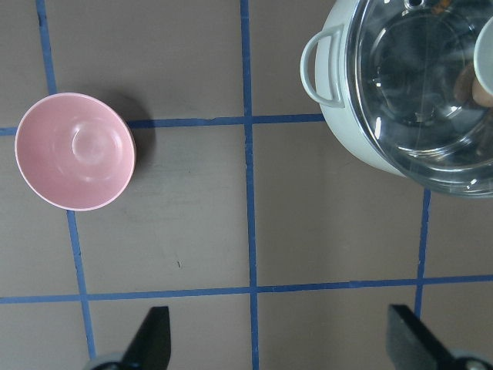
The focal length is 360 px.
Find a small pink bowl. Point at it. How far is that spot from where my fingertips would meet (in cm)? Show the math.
Where the fingertips would meet: at (276, 314), depth ≈ 16.0 cm
Small pink bowl: at (75, 150), depth ≈ 44.8 cm
Ahead = object depth - fingertip depth = 44.8 - 16.0 = 28.8 cm
Right of the fingertips ≈ -23.2 cm
Down from the fingertips ≈ -10.1 cm
Total distance = √(ahead² + right² + down²) = √(28.8² + (-23.2)² + (-10.1)²) = 38.3 cm
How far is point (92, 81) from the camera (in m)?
0.439
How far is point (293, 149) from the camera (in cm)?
46.4
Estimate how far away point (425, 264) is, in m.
0.504
